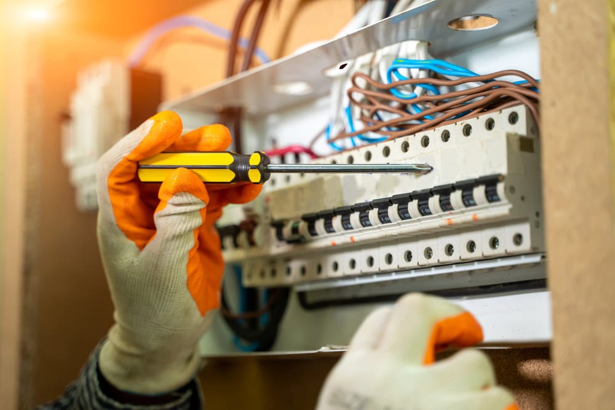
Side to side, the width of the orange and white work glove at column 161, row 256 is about 91 mm.
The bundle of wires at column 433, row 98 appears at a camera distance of 704 mm.
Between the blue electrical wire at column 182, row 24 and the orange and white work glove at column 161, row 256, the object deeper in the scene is the blue electrical wire.
